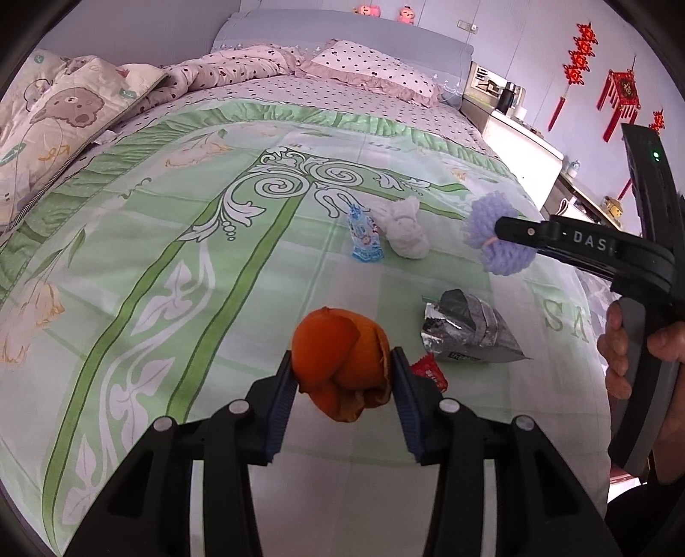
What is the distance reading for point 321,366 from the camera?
9.8 centimetres

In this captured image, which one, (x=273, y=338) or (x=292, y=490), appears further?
(x=273, y=338)

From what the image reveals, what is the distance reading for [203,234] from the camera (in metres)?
0.227

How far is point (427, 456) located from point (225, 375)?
0.132m

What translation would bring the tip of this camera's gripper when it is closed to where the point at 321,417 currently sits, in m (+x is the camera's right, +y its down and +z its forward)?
(-0.013, 0.041, 0.016)

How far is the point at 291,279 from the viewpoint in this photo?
211 millimetres

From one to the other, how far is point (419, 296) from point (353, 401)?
0.465 feet

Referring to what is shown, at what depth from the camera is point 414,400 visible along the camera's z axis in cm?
7.9

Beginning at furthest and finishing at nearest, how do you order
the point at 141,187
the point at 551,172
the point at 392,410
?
1. the point at 551,172
2. the point at 141,187
3. the point at 392,410

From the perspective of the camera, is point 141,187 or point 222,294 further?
point 141,187

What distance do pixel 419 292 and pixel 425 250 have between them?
0.153ft

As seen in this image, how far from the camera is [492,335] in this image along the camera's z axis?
0.161m

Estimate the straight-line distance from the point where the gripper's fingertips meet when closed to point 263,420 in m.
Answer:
0.064

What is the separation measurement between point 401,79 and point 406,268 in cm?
142.6

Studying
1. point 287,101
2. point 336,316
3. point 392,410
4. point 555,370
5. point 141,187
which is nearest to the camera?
point 336,316

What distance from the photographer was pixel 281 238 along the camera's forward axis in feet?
0.790

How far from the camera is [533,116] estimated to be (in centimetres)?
140.9

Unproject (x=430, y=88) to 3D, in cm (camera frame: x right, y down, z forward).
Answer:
(49.1, -113.1, 108.0)

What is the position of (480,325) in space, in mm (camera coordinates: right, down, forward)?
(93, 22, 161)

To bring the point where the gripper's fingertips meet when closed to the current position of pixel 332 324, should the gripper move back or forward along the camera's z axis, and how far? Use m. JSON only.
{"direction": "back", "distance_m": 0.027}

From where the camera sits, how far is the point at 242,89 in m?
0.701

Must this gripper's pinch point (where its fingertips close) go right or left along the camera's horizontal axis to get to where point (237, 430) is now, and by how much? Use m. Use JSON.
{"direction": "left", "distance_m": 0.030}

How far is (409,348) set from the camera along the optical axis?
19.0 cm

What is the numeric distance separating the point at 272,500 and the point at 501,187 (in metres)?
0.601

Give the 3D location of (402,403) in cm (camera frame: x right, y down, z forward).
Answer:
(2.2, 4.0, 8.8)

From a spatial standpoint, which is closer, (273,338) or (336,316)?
(336,316)

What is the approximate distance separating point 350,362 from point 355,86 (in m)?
1.566
